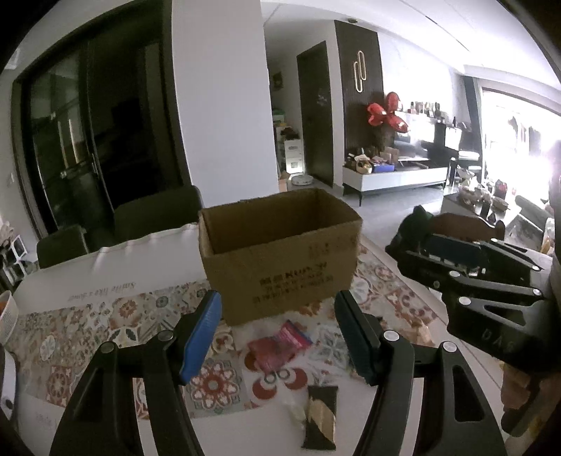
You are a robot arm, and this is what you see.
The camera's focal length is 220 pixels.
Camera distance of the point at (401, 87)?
around 2045 mm
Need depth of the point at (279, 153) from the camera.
around 3570 mm
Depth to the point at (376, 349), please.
around 67 mm
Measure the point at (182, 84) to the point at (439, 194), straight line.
around 3490 mm
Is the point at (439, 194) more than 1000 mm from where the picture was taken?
yep
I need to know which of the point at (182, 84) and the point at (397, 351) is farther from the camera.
the point at (182, 84)
